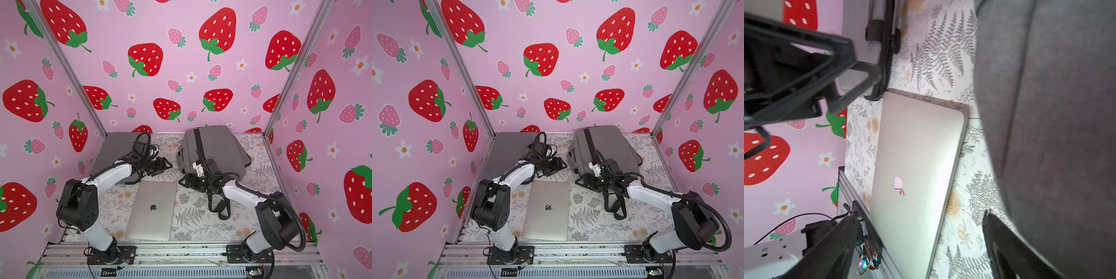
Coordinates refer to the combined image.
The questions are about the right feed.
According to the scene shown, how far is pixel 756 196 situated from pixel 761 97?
64.9cm

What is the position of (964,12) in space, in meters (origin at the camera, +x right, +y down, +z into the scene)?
(0.042, -0.153, 0.202)

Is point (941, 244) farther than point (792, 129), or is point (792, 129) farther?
point (792, 129)

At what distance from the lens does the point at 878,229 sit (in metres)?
0.379

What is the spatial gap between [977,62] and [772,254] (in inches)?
17.55

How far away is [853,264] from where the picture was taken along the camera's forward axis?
426mm

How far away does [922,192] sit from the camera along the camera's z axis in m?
0.251

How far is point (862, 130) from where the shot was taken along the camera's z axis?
18.32 inches

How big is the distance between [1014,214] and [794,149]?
0.691 m

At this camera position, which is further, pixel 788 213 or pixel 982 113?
pixel 788 213

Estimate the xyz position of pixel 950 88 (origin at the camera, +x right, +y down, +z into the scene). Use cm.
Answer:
(2.7, -6.7, 22.1)

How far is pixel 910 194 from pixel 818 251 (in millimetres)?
217

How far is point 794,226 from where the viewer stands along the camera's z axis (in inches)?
23.44

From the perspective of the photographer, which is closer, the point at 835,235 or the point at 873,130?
the point at 835,235

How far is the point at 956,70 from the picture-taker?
0.212 metres

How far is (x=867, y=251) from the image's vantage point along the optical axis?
1.324ft

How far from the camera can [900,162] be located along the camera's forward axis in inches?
11.44
